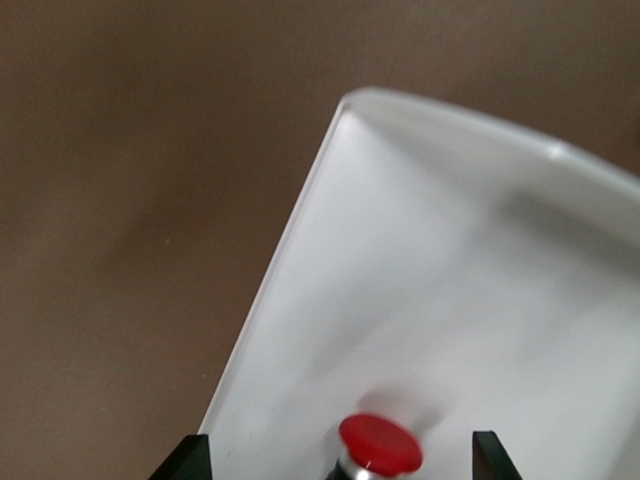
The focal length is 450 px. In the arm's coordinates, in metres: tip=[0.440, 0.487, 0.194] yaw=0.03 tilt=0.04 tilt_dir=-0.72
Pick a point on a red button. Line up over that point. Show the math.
Red button: pixel (382, 448)
Spot straight below the gripper: (344, 388)
Error right in the picture ~ 0.017 m
Error up in the picture ~ -0.016 m
Picture right, in the arm's axes = (cos(yaw), sin(yaw)) = (cos(0.03), sin(0.03)) = (1.000, 0.030)
Picture up, in the arm's axes = (-sin(yaw), cos(yaw)) = (-0.030, 1.000)
Move = error right * picture right + error up * picture up = 0.017 * (1.000, 0.030) + (-0.016) * (-0.030, 1.000) = (0.017, -0.015) m
Target = tip + move = (0.440, 0.487) + (0.017, -0.015) = (0.457, 0.472) m
Distance to move = sqrt(0.017**2 + (-0.015)**2) = 0.023 m
Lined up before moving (within 0.02 m)? 0.023 >= 0.02, so no
